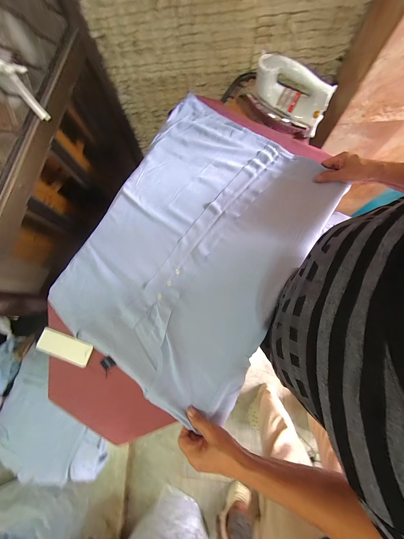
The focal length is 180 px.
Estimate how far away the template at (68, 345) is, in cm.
41.0
